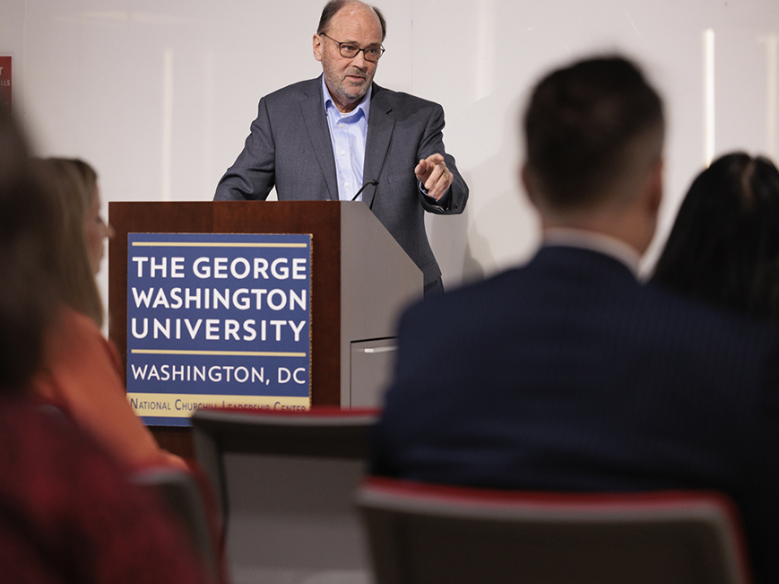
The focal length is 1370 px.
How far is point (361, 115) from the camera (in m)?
3.641
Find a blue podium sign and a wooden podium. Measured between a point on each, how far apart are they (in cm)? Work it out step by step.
Blue podium sign: at (218, 323), depth: about 251.0 cm
Wooden podium: at (338, 284), depth: about 251.0 cm
Difference in the image plane: about 23.1 cm
Depth difference = 251.0 - 251.0 = 0.0 cm
Distance = sqrt(difference in the image plane^2 + depth difference^2) = sqrt(23.1^2 + 0.0^2) = 23.1 cm
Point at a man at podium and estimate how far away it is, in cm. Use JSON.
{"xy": [351, 138], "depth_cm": 364.3}
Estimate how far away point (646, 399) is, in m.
1.544
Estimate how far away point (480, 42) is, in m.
4.201
